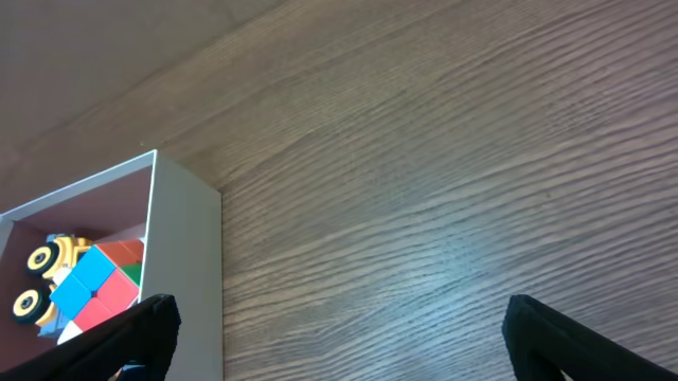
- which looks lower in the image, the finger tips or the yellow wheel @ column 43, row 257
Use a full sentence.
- The finger tips are lower in the image.
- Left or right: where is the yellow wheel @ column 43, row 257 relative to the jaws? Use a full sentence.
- The yellow wheel @ column 43, row 257 lies to the gripper's left.
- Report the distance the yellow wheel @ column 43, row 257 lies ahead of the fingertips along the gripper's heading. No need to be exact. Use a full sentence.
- Along where the gripper points, the separation between its tips and the yellow wheel @ column 43, row 257 is 20 centimeters.
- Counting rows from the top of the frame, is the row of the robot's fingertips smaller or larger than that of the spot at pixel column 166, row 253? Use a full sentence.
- The row number is larger for the robot's fingertips.
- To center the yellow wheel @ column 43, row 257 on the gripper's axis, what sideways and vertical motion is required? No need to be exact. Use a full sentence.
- Aligning the claw with the yellow wheel @ column 43, row 257 in the end effector's frame takes 28 centimeters to the left and 13 centimeters down.
